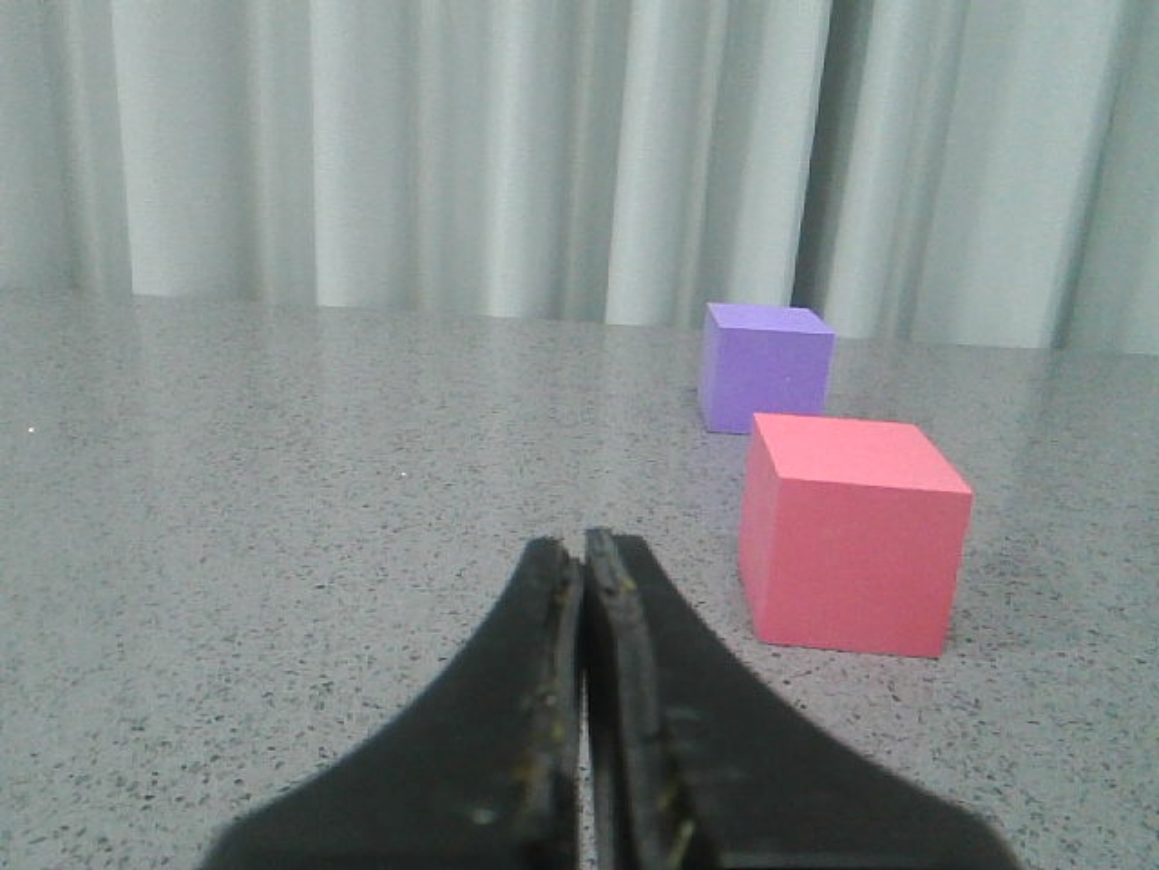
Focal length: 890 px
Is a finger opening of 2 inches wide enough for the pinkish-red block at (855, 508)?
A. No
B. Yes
A.
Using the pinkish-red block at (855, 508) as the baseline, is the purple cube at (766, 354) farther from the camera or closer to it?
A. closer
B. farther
B.
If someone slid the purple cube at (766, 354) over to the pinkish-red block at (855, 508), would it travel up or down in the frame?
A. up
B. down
B.
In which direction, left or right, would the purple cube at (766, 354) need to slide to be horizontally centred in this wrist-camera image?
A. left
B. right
A.
